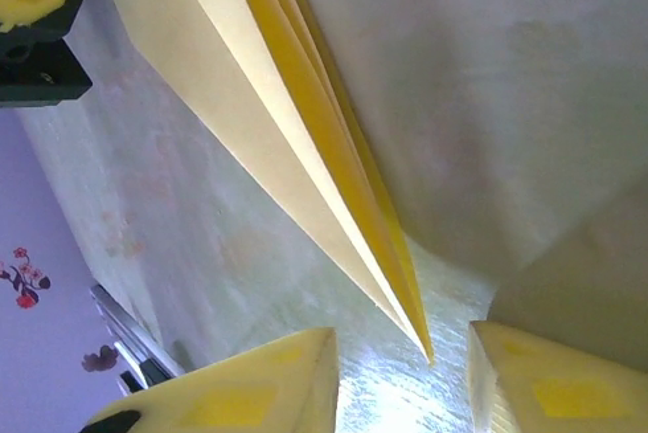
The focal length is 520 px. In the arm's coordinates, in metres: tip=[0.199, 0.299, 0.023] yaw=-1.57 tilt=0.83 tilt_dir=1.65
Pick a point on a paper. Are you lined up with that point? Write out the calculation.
Paper: at (210, 3)
Going straight down, the gripper lands at: (425, 330)
Offset right in the image ~ -0.064 m
Offset up in the image ~ 0.051 m
Image right, in the arm's axes = (cos(yaw), sin(yaw)) = (cos(-1.57), sin(-1.57)) = (0.001, -1.000)
Image up, in the arm's axes = (-sin(yaw), cos(yaw)) = (1.000, 0.001)
Move = offset right * image right + offset up * image up = -0.064 * (0.001, -1.000) + 0.051 * (1.000, 0.001) = (0.051, 0.064) m
Target = tip + move = (0.199, 0.299) + (0.051, 0.064) = (0.250, 0.363) m
Distance to move = sqrt(0.051**2 + 0.064**2) = 0.082 m
Lined up (within 0.02 m)? 0.082 >= 0.02, so no
